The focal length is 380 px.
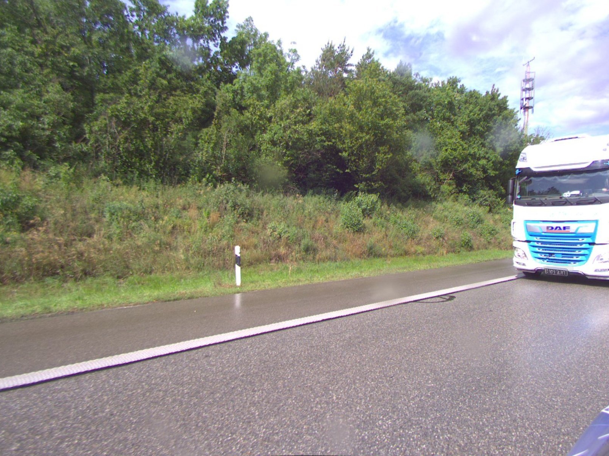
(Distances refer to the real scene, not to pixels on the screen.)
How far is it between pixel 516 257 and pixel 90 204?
1298 centimetres

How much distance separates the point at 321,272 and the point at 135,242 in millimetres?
5512

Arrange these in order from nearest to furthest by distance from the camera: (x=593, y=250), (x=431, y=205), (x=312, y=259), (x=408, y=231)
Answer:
(x=593, y=250) → (x=312, y=259) → (x=408, y=231) → (x=431, y=205)

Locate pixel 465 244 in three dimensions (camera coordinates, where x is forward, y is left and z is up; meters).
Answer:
(21.75, -9.33, -0.91)

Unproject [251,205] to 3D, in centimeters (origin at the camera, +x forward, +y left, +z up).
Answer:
(1577, 219, 92)

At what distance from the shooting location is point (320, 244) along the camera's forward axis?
15002 mm

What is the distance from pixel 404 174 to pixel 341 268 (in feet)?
55.5

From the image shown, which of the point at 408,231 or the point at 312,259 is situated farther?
the point at 408,231

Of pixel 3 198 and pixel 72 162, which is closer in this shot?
pixel 3 198

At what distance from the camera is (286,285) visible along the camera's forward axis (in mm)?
9415

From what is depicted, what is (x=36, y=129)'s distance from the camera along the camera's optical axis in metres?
15.3

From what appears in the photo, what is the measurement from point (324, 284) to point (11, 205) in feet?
28.3

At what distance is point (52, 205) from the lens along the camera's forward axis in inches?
448

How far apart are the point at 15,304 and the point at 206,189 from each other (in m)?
9.21

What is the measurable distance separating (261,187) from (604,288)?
14311 millimetres

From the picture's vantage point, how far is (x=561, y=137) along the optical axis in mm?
10281

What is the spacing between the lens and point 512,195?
11092 millimetres

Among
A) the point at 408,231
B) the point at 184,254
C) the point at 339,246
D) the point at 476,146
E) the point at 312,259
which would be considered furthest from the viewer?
the point at 476,146

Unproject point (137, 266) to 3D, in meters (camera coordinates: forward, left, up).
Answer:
(10.32, 4.53, -1.00)

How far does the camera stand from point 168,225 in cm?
1220

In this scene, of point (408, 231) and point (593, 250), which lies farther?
point (408, 231)

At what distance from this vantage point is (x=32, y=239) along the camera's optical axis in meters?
9.62

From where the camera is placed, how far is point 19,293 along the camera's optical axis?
26.8 feet
